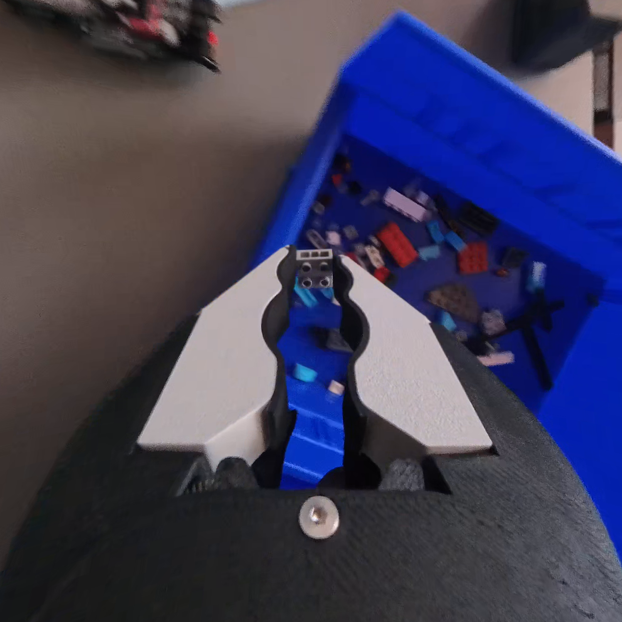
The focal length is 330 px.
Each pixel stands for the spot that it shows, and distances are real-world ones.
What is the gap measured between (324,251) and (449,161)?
13.4cm

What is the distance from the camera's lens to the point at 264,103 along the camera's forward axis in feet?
0.748

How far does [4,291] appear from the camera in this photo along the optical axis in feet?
0.766

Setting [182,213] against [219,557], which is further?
[182,213]

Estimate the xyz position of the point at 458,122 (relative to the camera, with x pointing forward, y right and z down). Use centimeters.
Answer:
(17.9, 8.4, -10.7)

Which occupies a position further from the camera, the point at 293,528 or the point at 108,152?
the point at 108,152

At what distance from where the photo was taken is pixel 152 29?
0.601 ft

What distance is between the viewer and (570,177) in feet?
0.599

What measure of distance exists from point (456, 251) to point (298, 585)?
0.260 meters

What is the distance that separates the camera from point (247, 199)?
240 millimetres

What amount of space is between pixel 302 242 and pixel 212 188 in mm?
75

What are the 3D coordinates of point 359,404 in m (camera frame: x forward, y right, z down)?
(0.074, 0.011, 0.020)

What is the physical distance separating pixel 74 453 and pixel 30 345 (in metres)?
0.234

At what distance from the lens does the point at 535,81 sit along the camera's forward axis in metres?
0.246

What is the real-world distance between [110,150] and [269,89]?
11.6cm

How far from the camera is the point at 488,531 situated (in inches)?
2.02

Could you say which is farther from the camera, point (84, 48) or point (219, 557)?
point (84, 48)

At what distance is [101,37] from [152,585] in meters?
0.274

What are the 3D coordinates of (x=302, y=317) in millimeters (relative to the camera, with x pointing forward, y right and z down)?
(258, -6, 3)

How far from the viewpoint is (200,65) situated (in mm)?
218

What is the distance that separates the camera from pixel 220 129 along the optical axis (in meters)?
0.228
